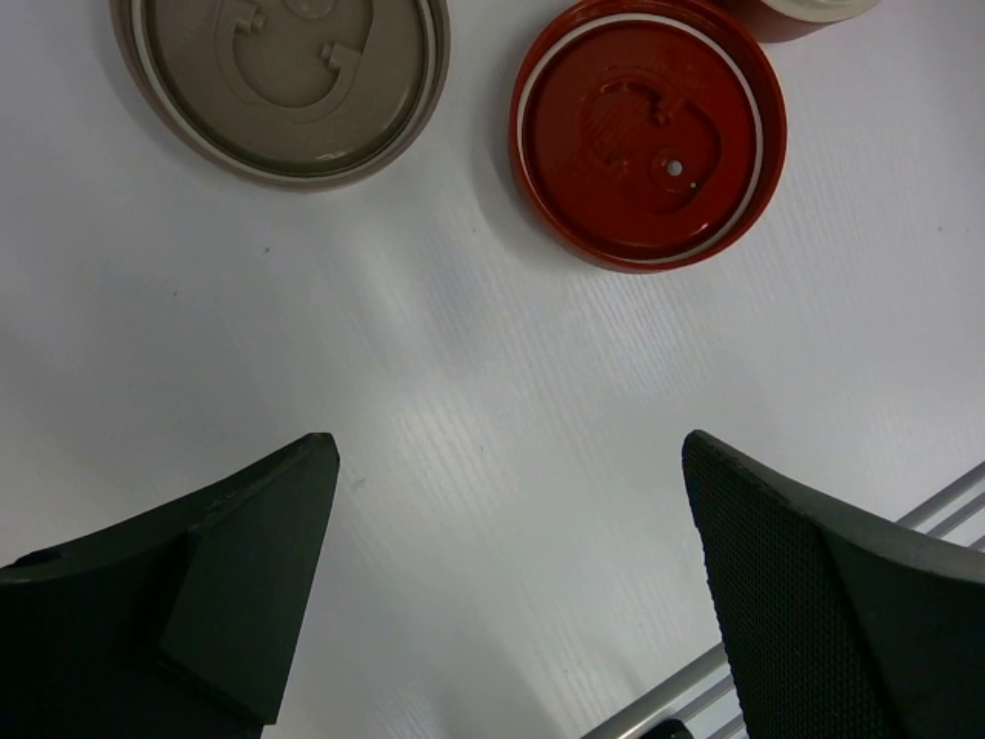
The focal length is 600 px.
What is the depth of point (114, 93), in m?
0.218
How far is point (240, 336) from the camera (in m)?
0.246
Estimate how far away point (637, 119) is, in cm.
25.8
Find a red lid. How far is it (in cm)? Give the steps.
Pixel: (648, 131)
Edges: (511, 135), (785, 135)
Apparent size = 785 - 511 = 274 px
Real size ≈ 11.6 cm
Depth = focal length · real size / apparent size = 600 · 11.6 / 274 = 25.4 cm
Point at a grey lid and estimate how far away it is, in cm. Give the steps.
Pixel: (305, 93)
Edges: (145, 93), (439, 93)
Apparent size = 439 - 145 = 294 px
Real size ≈ 10.7 cm
Depth = focal length · real size / apparent size = 600 · 10.7 / 294 = 21.8 cm
